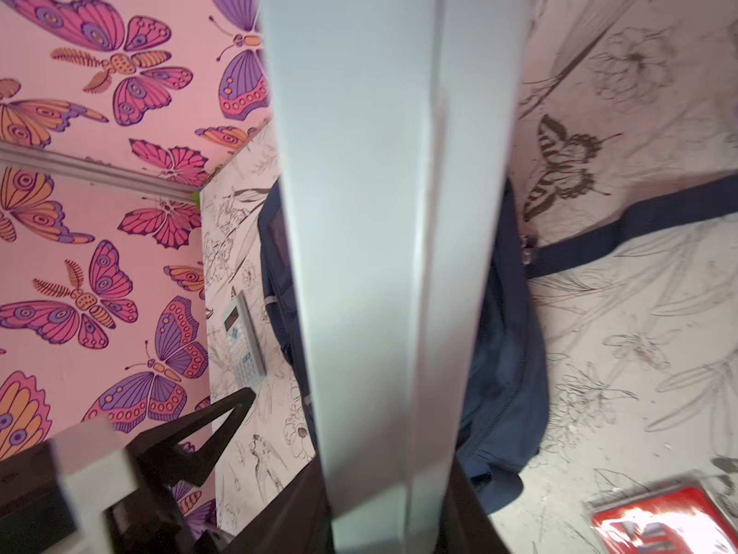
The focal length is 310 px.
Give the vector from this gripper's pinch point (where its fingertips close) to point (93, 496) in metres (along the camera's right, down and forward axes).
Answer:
(-0.122, 0.038, 0.044)

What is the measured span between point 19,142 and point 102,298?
302 millimetres

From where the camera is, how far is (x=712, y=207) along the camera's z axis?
7.71 inches

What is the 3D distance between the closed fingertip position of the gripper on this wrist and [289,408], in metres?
0.47

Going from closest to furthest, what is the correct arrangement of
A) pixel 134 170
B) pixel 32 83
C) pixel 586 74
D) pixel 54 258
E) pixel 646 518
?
pixel 646 518, pixel 586 74, pixel 32 83, pixel 54 258, pixel 134 170

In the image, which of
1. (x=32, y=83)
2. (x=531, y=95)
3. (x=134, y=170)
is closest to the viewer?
(x=531, y=95)

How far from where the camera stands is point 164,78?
52.3 cm

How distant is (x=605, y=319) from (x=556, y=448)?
0.11 m

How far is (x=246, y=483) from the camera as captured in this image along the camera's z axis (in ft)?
1.96

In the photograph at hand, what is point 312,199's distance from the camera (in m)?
0.04

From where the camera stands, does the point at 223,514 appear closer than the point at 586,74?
No

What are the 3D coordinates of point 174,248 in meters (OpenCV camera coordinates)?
(-0.482, -0.066, 0.797)

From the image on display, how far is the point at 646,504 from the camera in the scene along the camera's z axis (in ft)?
0.73

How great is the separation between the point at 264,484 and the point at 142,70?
670 mm

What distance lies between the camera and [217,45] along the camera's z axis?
1.578 feet

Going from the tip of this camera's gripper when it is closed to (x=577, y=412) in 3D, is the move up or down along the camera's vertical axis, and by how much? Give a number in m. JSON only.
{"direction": "down", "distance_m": 0.056}

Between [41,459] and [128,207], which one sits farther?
[128,207]

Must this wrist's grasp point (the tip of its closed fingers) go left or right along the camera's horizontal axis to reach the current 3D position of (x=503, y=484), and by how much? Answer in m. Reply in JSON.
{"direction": "right", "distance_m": 0.102}

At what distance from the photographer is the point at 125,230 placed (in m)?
0.73

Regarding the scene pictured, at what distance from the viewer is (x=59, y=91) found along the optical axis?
521 millimetres

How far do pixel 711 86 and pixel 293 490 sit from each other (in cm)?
33.8

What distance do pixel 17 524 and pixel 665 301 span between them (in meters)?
0.37

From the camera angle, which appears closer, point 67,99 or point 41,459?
point 41,459

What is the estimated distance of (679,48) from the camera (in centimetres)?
21.8

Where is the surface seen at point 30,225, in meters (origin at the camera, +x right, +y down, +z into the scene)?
(-0.643, -0.091, 0.621)

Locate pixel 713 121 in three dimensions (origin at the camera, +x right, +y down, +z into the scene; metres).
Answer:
(0.242, -0.102, 0.206)

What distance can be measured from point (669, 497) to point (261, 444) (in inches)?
21.86
